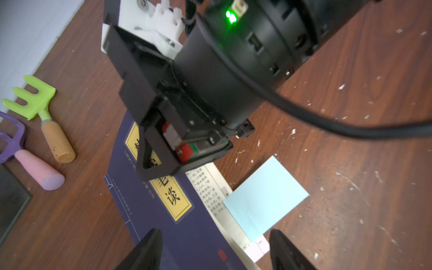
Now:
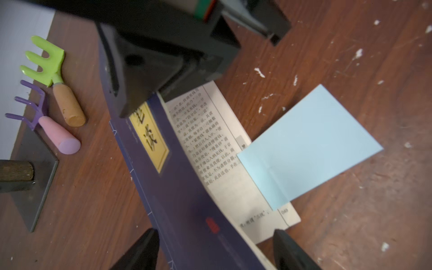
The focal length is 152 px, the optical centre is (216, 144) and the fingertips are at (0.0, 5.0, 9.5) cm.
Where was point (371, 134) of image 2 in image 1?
[303, 185]
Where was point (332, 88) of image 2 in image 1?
[280, 150]
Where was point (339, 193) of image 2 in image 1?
[288, 220]
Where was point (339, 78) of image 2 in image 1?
[284, 145]
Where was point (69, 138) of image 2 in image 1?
[54, 174]
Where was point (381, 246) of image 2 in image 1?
[314, 255]
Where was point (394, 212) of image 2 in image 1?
[319, 232]
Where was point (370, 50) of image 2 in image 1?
[299, 131]
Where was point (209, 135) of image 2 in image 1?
[200, 187]
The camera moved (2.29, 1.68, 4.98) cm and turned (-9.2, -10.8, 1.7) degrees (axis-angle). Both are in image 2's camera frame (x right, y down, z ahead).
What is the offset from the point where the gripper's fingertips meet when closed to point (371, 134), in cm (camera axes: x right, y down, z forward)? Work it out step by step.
Same point in image 1: (303, 185)
Lens distortion: small
With the camera's turn undone = (303, 185) rotated by (9.2, 10.8, -1.7) degrees = (344, 160)
Shift in x = 344 - 371 = -27 px
Pixels from centre = 344 - 216 = 128 px
Depth = (focal length × move right - pixels from centre × move ahead) / shift = (152 × 2.29 - 128 × 4.98) / (-27) = (348.08 - 637.44) / (-27) = -289.36 / (-27) = 10.7 cm
Right of the camera = (x - centre x) × depth / focal length = (371 - 216) × 10.7 / 152 = 10.9 cm
Down from the camera = (y - centre y) × depth / focal length = (134 - 144) × 10.7 / 152 = -0.7 cm
From the fingertips = (right, down, depth) - fingertips = (10.9, -0.7, 10.7) - (0.0, 5.0, 9.5) = (10.9, -5.7, 1.2) cm
Would the fingertips close on that exact spot? no
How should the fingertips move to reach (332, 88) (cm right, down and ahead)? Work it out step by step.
Same point in image 1: (280, 150)
Lens distortion: small, but non-square pixels can throw off triangulation
Depth ≈ 11.8 cm
Right of the camera ≈ 9.1 cm
Down from the camera ≈ -4.1 cm
From the fingertips = (right, down, depth) - fingertips = (9.1, -4.1, 11.8) - (0.0, 5.0, 9.5) = (9.1, -9.1, 2.3) cm
Would the fingertips close on that exact spot? no
